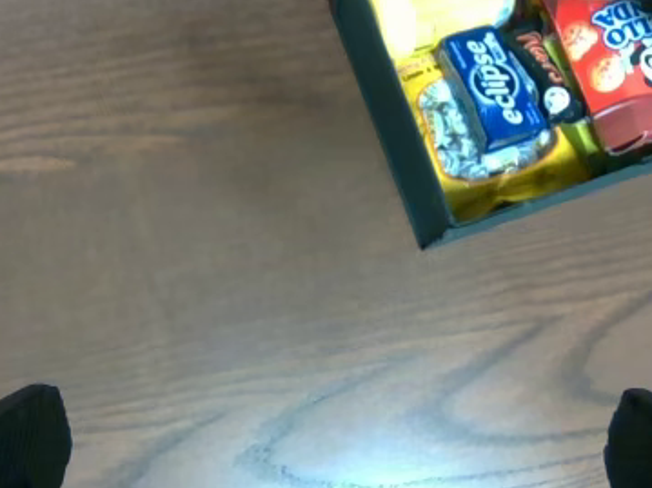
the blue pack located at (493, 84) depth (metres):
0.358
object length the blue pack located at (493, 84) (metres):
0.080
